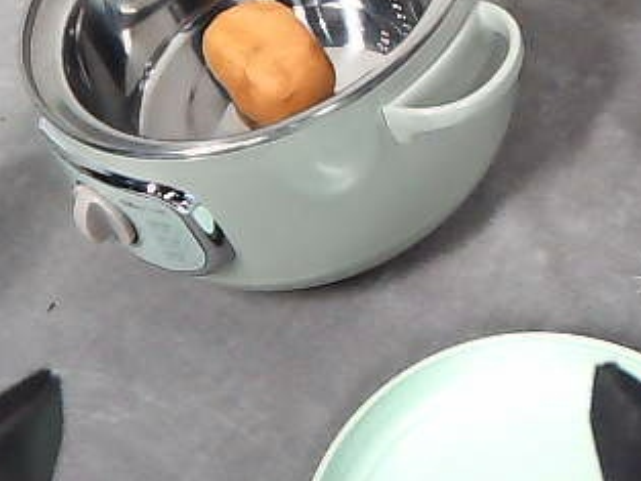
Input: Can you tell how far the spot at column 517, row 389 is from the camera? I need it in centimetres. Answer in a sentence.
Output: Seen from the camera, the spot at column 517, row 389 lies at a depth of 42.2 centimetres.
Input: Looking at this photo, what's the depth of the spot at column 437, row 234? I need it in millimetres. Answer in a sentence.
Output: Relative to the camera, the spot at column 437, row 234 sits at a depth of 493 millimetres.
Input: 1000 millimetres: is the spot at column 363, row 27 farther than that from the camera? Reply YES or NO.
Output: NO.
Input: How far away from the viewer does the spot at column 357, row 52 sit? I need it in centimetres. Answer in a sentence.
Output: The distance between the lens and the spot at column 357, row 52 is 54.5 centimetres.
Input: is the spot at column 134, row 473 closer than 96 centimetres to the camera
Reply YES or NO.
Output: YES.
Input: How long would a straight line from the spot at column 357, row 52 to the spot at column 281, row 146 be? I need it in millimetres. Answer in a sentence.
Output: From the spot at column 357, row 52 to the spot at column 281, row 146 it is 178 millimetres.
